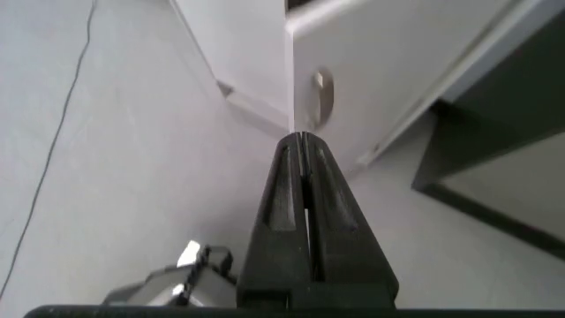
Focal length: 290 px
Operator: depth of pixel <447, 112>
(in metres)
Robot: 0.922 m
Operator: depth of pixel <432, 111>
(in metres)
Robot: 0.975 m
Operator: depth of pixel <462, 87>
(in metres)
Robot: 0.842 m
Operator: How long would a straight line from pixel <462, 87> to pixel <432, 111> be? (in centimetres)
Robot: 14.4 cm
